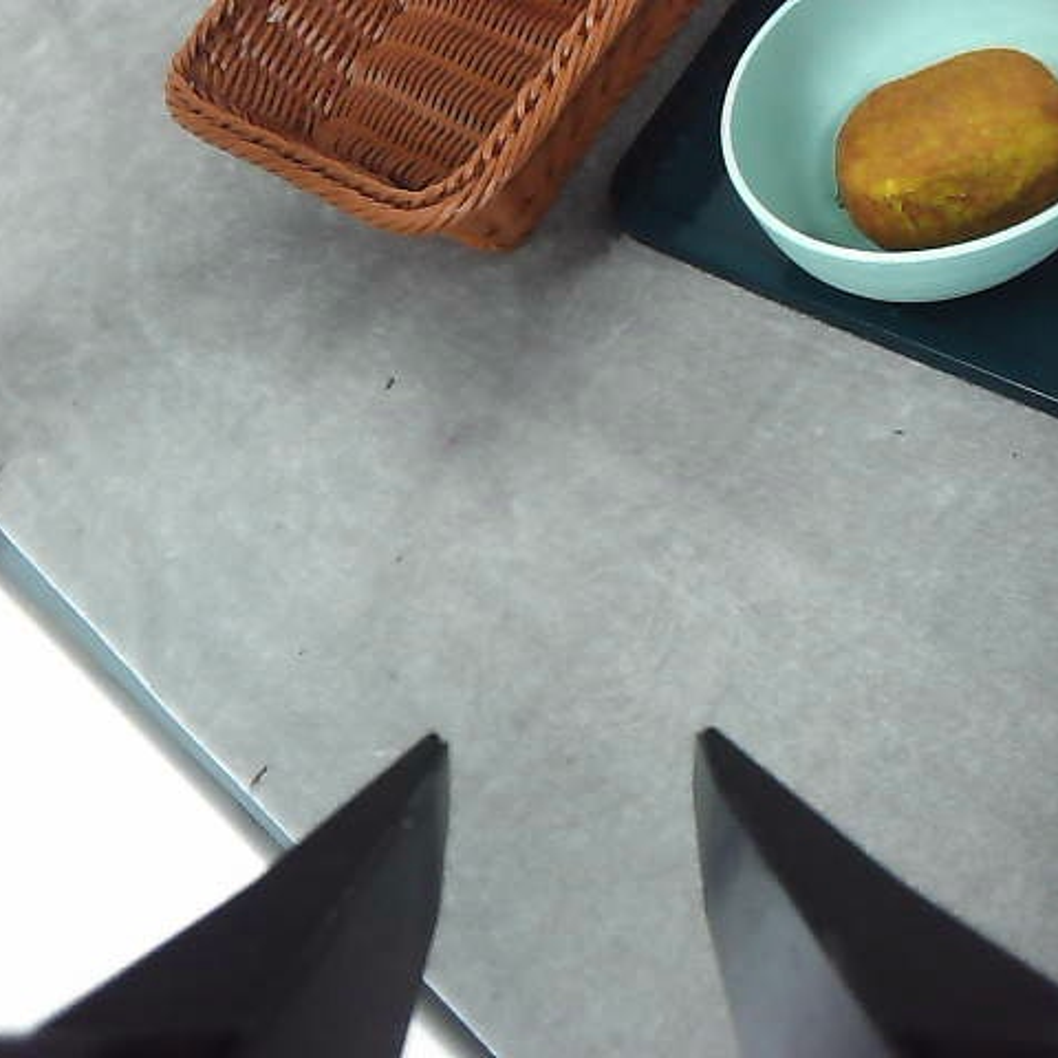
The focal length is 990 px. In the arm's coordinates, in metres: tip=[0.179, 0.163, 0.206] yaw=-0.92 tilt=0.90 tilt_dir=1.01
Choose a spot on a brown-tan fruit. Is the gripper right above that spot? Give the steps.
Brown-tan fruit: at (968, 144)
Going straight down, the gripper lands at: (830, 904)
Gap right in the image ≈ 0.070 m
Gap up in the image ≈ 0.203 m
Image right, in the arm's axes = (cos(yaw), sin(yaw)) = (cos(-0.92), sin(-0.92)) = (0.606, -0.796)
Image up, in the arm's axes = (-sin(yaw), cos(yaw)) = (0.796, 0.606)
Move = gap right × image right + gap up × image up = 0.070 × (0.606, -0.796) + 0.203 × (0.796, 0.606) = (0.204, 0.067) m
Goal = tip + move = (0.179, 0.163) + (0.204, 0.067) = (0.383, 0.230) m
Distance to move = √(0.204² + 0.067²) = 0.215 m
Lined up (within 0.02 m)? 0.215 ≥ 0.02, so no
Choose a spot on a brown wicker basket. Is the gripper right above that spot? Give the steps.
Brown wicker basket: at (433, 115)
Going straight down, the gripper lands at: (830, 904)
Gap right in the image ≈ -0.131 m
Gap up in the image ≈ 0.322 m
Image right, in the arm's axes = (cos(yaw), sin(yaw)) = (cos(-0.92), sin(-0.92)) = (0.606, -0.796)
Image up, in the arm's axes = (-sin(yaw), cos(yaw)) = (0.796, 0.606)
Move = gap right × image right + gap up × image up = -0.131 × (0.606, -0.796) + 0.322 × (0.796, 0.606) = (0.177, 0.299) m
Goal = tip + move = (0.179, 0.163) + (0.177, 0.299) = (0.356, 0.462) m
Distance to move = √(0.177² + 0.299²) = 0.347 m
Lined up (within 0.02 m)? 0.347 ≥ 0.02, so no
